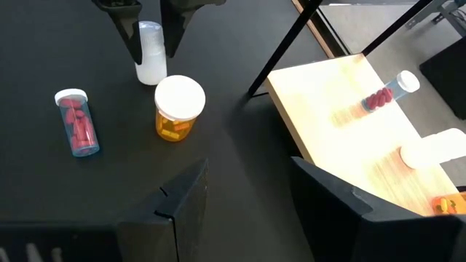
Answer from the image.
Q: If the photo were read like a map with north at the top, which of the white cap at [180, 95] or the black post at [301, 20] would be further north?
A: The black post.
Q: In which direction, left or right, would the red-pill bottle at [70, 97] travel across the frame if it were brought toward the middle?
A: Right.
Q: In the camera's view, should the gripper head right or left to get from the white cap at [180, 95] to the red-pill bottle at [70, 97]?
A: Left.
Q: Cropping away the lower part of the picture bit by bit, which of the white cap at [180, 95] or the black post at [301, 20] is the last to remain?
A: The black post.
Q: Moving a pointer leftward across the image, is the white cap at [180, 95] reached after the black post at [301, 20]?
A: Yes.
